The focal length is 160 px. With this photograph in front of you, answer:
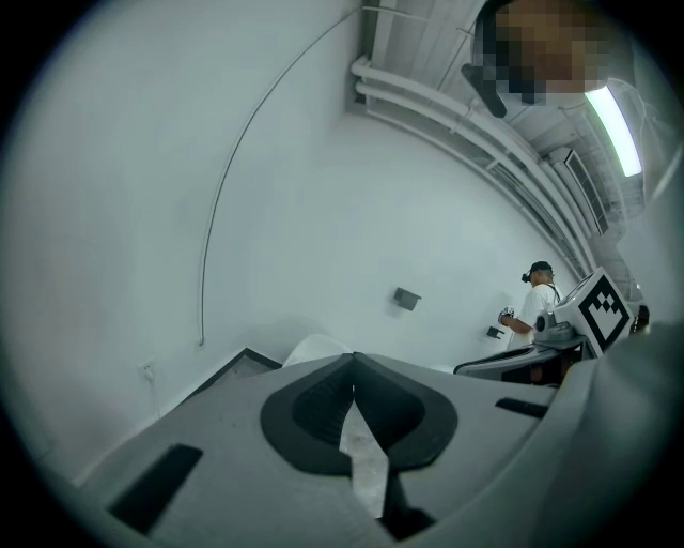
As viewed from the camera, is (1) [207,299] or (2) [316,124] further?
(2) [316,124]

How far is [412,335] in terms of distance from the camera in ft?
4.208

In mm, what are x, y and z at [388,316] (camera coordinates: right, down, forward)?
(330, 347, 1273)

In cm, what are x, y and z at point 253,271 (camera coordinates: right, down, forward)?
(-63.9, -1.6, 101.1)

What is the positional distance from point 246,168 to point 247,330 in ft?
3.979

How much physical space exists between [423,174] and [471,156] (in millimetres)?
660

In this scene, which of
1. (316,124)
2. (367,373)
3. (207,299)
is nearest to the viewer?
(367,373)

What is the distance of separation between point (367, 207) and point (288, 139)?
0.740 metres

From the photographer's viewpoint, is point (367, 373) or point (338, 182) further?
point (338, 182)

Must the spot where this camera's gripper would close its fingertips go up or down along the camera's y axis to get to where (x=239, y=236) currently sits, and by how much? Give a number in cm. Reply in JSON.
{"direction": "up", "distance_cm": 25.3}

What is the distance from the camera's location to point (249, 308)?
1116mm

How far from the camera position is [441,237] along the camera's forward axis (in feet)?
4.140

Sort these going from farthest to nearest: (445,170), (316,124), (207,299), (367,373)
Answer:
(445,170)
(316,124)
(207,299)
(367,373)

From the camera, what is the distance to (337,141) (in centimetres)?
120.4

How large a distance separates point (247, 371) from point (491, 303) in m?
2.322

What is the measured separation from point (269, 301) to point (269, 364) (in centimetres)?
58.5

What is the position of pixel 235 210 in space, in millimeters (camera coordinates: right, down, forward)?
(-529, -300, 647)

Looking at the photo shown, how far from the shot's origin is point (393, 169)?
4.046 feet

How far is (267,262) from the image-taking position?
119.0cm

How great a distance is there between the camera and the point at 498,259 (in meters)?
1.292

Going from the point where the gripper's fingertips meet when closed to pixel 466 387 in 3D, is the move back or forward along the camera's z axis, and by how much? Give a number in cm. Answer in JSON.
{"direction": "back", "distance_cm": 6.0}

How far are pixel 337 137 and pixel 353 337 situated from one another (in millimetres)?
1752

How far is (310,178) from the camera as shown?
1.215 metres

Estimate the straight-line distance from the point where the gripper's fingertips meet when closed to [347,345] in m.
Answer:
1.276

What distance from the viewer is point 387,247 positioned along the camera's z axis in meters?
1.252

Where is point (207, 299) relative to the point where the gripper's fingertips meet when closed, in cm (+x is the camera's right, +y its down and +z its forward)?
(-70.4, 7.4, 54.5)

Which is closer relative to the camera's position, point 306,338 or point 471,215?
point 306,338
